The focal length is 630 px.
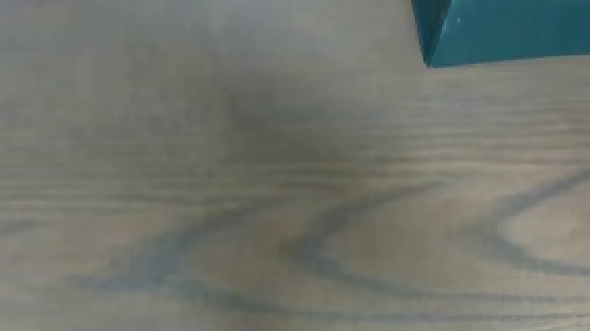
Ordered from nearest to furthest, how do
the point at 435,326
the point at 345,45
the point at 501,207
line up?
1. the point at 435,326
2. the point at 501,207
3. the point at 345,45

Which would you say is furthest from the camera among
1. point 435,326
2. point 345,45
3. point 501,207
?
point 345,45

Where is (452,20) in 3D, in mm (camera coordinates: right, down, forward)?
(94, -86, 372)

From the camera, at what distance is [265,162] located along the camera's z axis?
1.304 ft

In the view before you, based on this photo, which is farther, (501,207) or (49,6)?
(49,6)

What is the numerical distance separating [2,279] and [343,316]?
0.193m

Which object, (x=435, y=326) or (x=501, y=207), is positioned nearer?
(x=435, y=326)

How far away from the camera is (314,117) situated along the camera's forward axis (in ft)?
1.343

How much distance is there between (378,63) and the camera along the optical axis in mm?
424

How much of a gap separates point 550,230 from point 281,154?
6.87 inches

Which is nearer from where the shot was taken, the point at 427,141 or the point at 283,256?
the point at 283,256

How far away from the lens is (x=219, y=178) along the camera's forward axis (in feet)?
1.292

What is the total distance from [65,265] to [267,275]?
11.5 centimetres

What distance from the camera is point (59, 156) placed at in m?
0.400

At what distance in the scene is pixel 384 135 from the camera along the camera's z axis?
40.4cm

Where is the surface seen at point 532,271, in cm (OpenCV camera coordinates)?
(14.5, 6.5, 37.0)

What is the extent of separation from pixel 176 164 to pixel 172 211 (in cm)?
3.0

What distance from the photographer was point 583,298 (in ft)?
1.191

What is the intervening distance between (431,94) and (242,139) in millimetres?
127

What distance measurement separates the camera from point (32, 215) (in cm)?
38.6

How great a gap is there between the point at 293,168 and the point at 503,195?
133mm

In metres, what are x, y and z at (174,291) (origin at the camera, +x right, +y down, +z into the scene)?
(-0.068, 0.072, 0.368)

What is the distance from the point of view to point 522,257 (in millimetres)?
373
